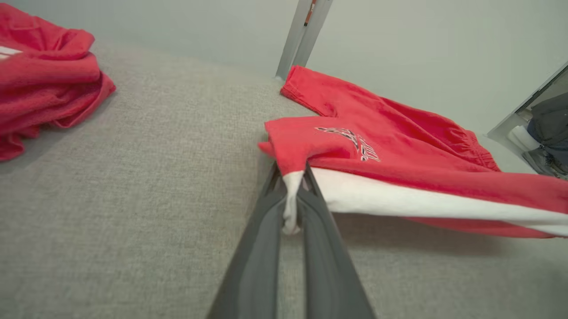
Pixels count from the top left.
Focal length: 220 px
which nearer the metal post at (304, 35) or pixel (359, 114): pixel (359, 114)
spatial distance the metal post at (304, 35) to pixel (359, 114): 0.383 meters
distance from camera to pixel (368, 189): 0.113 meters
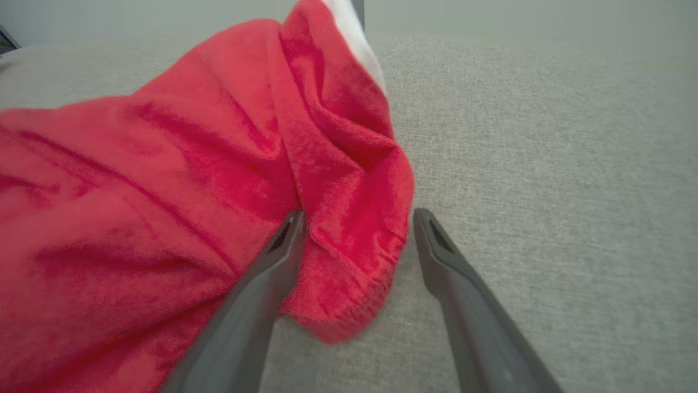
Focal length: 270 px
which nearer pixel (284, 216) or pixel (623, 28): pixel (284, 216)
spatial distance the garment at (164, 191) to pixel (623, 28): 0.672 meters
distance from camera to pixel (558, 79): 0.176 meters
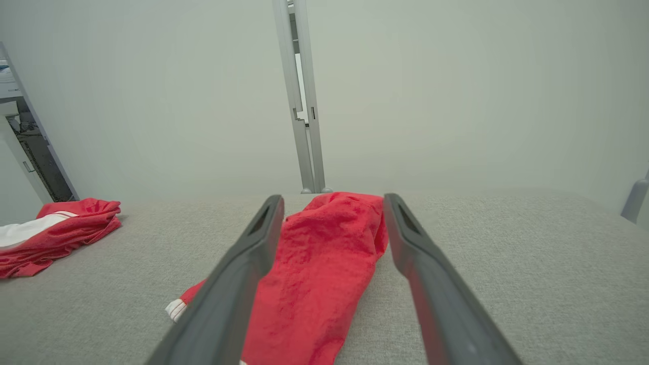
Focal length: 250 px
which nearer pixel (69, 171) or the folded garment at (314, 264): the folded garment at (314, 264)
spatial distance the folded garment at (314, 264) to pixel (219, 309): 0.177 meters
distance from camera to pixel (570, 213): 0.364 meters
